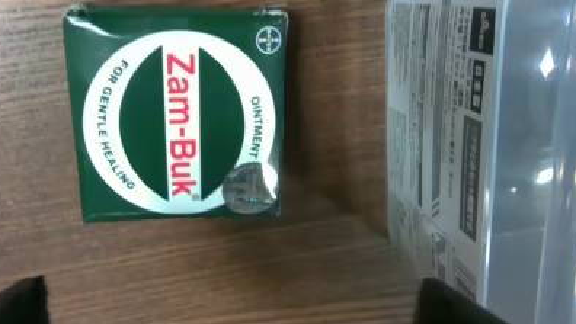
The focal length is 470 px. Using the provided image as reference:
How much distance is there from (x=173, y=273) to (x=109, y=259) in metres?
0.024

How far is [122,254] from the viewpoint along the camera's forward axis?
0.170 metres

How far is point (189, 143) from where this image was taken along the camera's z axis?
13.4cm

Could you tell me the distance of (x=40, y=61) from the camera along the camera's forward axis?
14.2 cm

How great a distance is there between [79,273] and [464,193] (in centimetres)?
13.4

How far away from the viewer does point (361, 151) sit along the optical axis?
17.7 cm

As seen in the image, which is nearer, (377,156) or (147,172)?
(147,172)

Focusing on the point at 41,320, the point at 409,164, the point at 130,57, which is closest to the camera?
the point at 41,320

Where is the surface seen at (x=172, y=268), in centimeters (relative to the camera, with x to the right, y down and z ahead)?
(-4.4, 4.0, 17.6)

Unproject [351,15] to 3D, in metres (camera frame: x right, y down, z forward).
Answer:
(0.021, -0.049, 0.159)

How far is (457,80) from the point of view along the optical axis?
117mm

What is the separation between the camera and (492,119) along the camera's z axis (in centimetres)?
10.5

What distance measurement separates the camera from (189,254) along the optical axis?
0.176 metres

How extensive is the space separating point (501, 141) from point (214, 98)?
72mm

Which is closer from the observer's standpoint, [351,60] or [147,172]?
[147,172]

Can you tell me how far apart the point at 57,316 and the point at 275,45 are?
0.429ft

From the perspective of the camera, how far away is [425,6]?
0.129 meters

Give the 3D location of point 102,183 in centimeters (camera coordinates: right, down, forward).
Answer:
(-5.5, 0.6, 13.4)

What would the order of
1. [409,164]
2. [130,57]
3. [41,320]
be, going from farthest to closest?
[409,164], [130,57], [41,320]

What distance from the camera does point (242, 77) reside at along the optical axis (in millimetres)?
131

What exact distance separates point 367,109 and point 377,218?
4.4 centimetres

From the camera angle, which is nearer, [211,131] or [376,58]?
[211,131]
